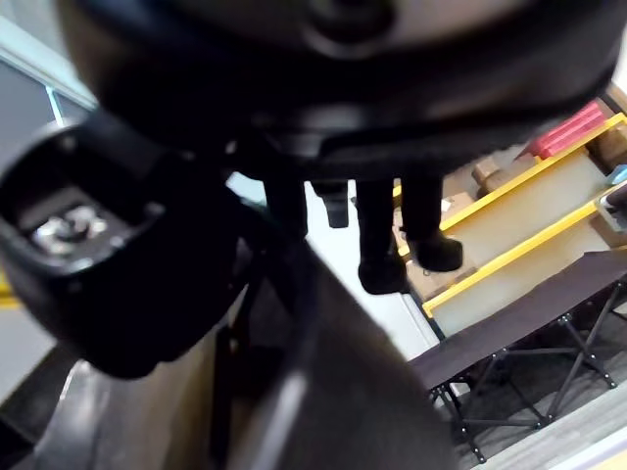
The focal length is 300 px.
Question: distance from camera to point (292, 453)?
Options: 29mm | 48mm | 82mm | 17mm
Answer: 48mm

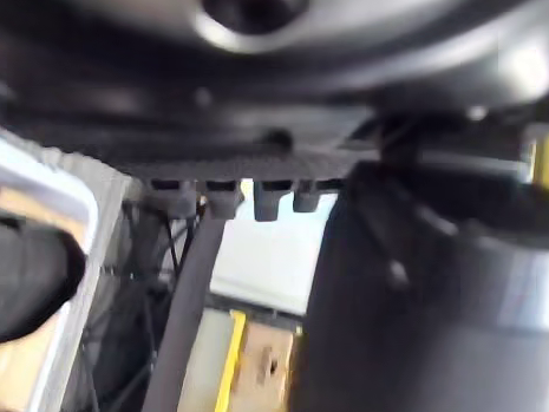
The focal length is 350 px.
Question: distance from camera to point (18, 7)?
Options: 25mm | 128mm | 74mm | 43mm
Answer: 43mm

